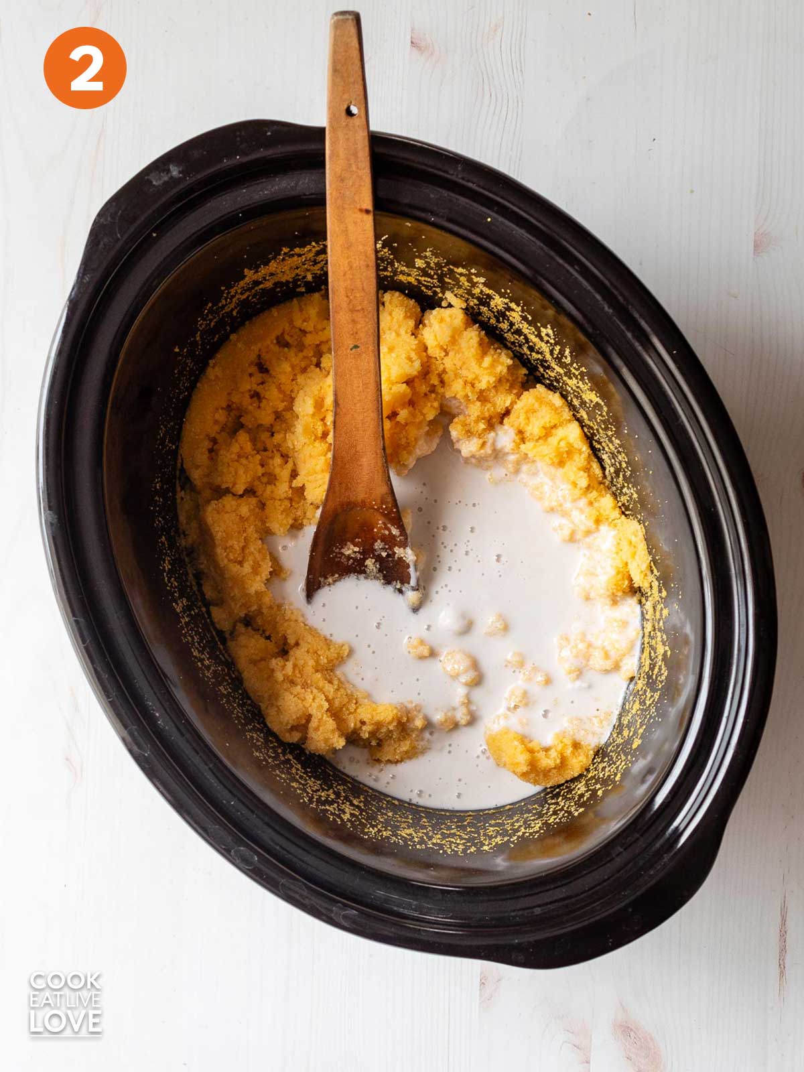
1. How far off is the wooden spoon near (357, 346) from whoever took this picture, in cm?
It's 50.8 centimeters away.
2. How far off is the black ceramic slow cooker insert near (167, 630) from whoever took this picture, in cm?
It's 53.1 centimeters away.
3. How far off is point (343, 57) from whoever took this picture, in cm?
It's 47.5 centimeters away.
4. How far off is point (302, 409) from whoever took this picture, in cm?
It's 56.0 centimeters away.
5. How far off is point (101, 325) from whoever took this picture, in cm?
It's 49.7 centimeters away.
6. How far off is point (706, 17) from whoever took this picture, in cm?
It's 57.8 centimeters away.
